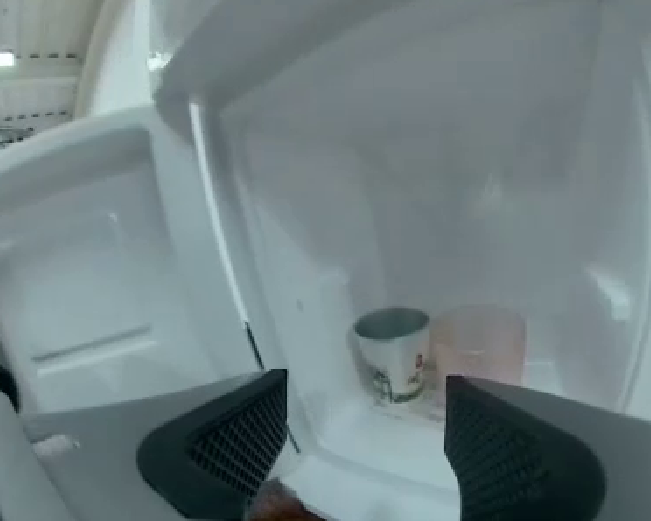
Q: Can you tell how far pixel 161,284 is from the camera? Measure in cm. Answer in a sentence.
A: From the lens, pixel 161,284 is about 21.4 centimetres away.
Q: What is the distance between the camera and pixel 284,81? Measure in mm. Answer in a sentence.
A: Measured from the camera, pixel 284,81 is 152 millimetres away.
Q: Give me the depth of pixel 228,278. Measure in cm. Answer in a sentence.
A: Pixel 228,278 lies at roughly 20.3 centimetres from the camera.
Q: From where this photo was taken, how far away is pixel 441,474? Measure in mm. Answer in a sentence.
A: Measured from the camera, pixel 441,474 is 166 millimetres away.
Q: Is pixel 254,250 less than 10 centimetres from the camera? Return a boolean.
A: False
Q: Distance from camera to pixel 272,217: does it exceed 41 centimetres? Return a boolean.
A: False
